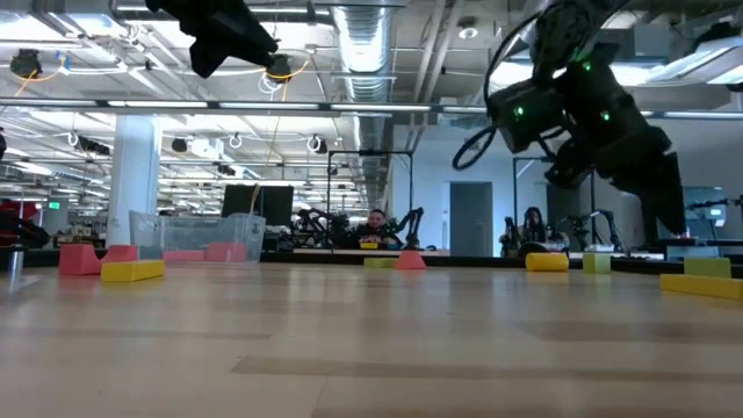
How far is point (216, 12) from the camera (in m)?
0.395
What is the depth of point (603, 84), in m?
0.405
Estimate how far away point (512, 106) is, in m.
0.430
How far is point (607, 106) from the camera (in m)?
0.401
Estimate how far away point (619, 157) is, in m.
0.341
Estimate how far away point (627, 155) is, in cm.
33.7
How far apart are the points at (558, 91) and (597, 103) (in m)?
0.048
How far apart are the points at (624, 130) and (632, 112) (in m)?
0.023
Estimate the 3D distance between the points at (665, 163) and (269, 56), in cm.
43.1
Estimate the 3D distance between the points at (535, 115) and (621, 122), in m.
0.083
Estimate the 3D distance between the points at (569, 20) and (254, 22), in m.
0.342
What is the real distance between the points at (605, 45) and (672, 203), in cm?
18.8
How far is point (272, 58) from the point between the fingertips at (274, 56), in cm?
1.2
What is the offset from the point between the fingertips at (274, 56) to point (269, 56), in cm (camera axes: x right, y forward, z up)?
-0.8, 1.0, 0.4
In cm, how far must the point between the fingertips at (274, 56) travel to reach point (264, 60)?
1.6
